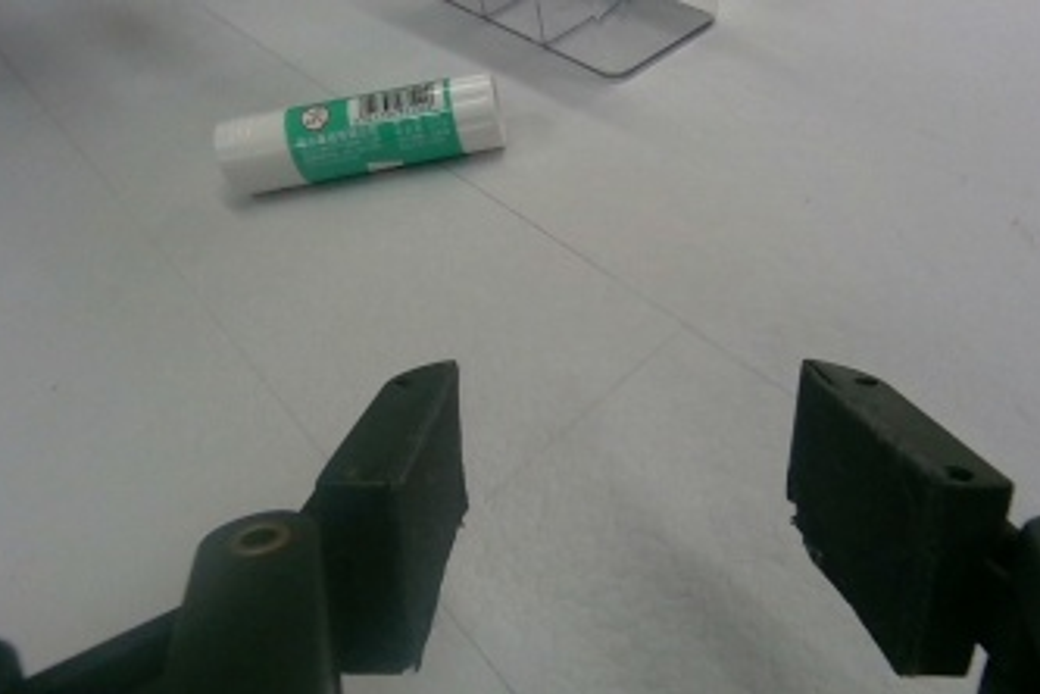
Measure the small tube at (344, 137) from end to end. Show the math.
Real span ~ 9.5 cm
Endpoints: (220, 161), (496, 109)
Span in the image = sqrt((496 - 220)**2 + (161 - 109)**2) = 281 px
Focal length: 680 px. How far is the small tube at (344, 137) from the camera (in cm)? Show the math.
Depth = focal length * real span / span in the image = 680 * 9.5 / 281 = 23.0 cm
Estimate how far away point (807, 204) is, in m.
0.204
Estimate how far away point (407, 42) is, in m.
0.299
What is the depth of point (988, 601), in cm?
6.9
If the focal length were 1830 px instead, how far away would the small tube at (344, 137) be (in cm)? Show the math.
Depth = focal length * real span / span in the image = 1830 * 9.5 / 281 = 61.9 cm
